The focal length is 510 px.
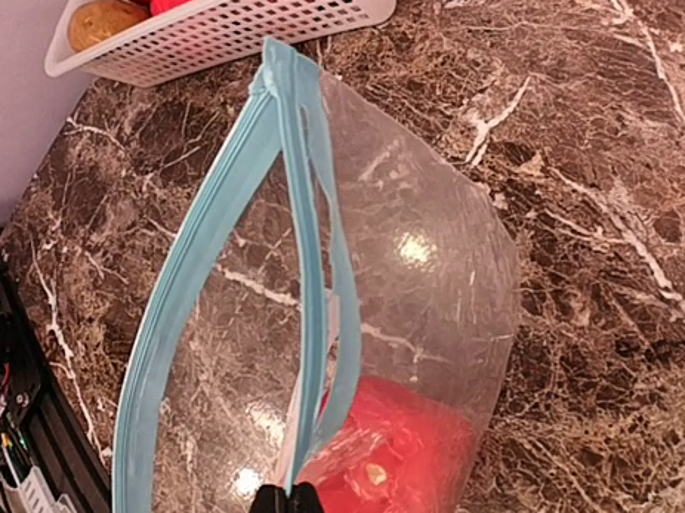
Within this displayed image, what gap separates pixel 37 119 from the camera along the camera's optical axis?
1.849ft

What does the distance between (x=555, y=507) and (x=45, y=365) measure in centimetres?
44.7

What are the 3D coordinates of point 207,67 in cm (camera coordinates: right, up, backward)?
(-12.2, 17.6, -43.5)

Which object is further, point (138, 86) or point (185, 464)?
point (138, 86)

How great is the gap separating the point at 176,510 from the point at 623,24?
0.442m

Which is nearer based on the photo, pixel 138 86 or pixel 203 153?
pixel 203 153

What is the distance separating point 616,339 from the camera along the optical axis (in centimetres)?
23.0

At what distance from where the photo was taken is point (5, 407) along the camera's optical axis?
435 millimetres

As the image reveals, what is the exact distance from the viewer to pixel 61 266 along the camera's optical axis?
456 millimetres

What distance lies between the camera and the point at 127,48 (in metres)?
0.357

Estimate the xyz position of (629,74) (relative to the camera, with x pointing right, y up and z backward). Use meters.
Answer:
(0.175, 0.107, -0.260)

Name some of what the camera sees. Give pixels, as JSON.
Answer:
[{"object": "zip-top bag", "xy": [417, 306]}]

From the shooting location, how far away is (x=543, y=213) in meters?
0.265

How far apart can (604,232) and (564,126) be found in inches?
2.68

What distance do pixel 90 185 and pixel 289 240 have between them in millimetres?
267

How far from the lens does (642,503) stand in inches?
7.83

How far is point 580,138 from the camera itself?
266 mm

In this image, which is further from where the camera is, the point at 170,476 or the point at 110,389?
the point at 110,389
